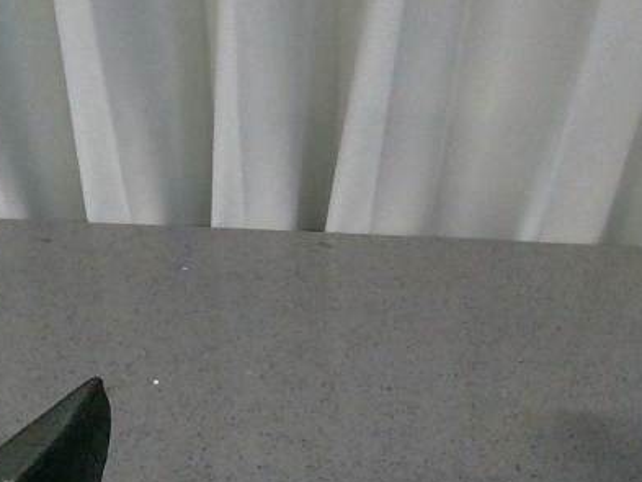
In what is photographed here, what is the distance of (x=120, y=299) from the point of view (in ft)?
1.849

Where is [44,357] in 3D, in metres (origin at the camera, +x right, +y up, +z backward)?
(-0.211, -0.089, -0.493)

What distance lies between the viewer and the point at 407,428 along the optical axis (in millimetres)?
444

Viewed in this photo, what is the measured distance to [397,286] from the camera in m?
0.599

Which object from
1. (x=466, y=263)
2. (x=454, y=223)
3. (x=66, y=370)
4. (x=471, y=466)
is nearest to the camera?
(x=471, y=466)

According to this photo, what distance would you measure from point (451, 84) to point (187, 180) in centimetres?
28.3

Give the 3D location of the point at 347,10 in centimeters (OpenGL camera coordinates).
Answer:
(2.3, 20.2, -58.0)

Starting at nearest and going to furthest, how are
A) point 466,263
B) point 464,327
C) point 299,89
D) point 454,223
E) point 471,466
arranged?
point 471,466 < point 464,327 < point 299,89 < point 466,263 < point 454,223

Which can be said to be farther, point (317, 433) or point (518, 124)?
point (518, 124)

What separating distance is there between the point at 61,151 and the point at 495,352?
0.465 meters

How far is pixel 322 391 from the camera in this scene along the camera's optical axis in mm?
473

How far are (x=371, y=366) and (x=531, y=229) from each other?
27.9 cm

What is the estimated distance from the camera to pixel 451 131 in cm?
62.9

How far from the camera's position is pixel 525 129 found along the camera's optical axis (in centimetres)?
62.7

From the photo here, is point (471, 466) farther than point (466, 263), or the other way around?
point (466, 263)

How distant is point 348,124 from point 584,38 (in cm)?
21.8

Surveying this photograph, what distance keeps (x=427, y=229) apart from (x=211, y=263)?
228mm

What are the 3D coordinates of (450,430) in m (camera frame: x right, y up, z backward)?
(0.089, -0.130, -0.445)

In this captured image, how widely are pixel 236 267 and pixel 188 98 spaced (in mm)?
170

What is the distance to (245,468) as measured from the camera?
0.409 m

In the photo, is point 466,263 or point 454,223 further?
point 454,223

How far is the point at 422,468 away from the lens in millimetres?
415

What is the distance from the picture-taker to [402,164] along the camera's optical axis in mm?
639
